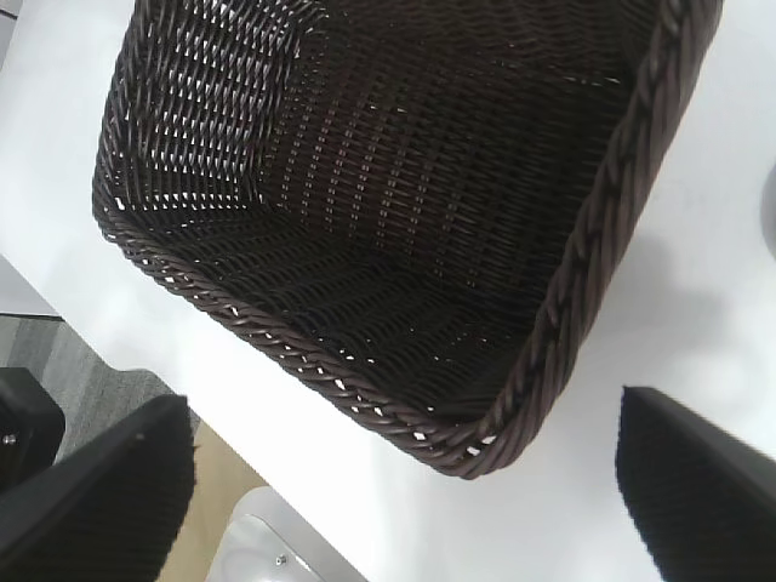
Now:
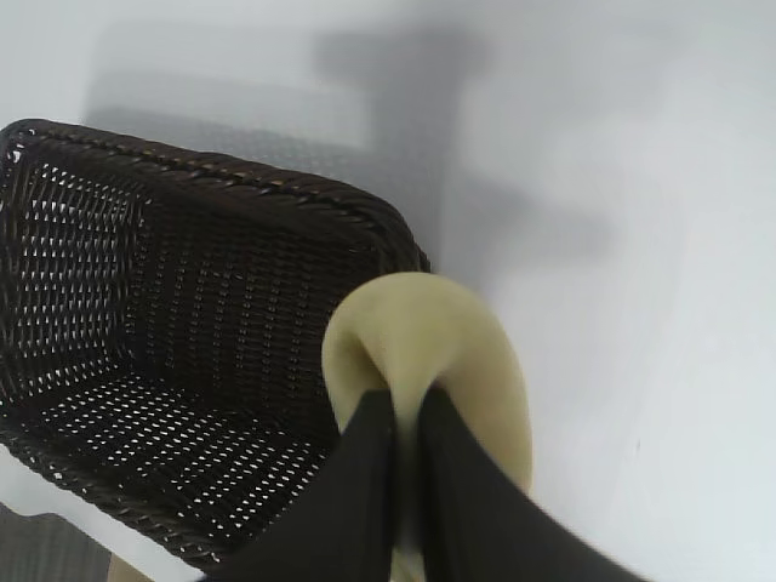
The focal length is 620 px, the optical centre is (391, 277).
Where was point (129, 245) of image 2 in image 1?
[281, 77]
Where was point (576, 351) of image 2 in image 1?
out of view
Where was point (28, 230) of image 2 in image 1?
[184, 24]
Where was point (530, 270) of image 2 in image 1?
out of view
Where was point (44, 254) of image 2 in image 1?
[195, 56]
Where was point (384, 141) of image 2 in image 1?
out of view
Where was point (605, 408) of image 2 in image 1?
out of view
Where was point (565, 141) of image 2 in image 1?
out of view
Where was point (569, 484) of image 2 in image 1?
out of view
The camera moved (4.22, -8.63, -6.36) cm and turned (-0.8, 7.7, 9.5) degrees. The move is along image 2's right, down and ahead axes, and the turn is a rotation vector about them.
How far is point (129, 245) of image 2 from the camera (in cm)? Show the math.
In image 1: (281, 77)
Lens distortion: small
With the camera's turn undone = (281, 77) rotated by (0.8, -7.7, -9.5) degrees = (158, 89)
Disparity in y = 89 - 245 = -156 px
Pixels from centre = 89 - 277 = -188 px
Depth = (focal length * move down - pixels from centre * move ahead) / disparity = (620 * (-8.63) - (-188) * (-6.36)) / (-156) = (-5350.6 - 1195.68) / (-156) = -6546.28 / (-156) = 42.0 cm
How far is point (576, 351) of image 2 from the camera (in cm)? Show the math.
In image 1: out of view, so can't triangulate
Estimated depth: about 32.1 cm
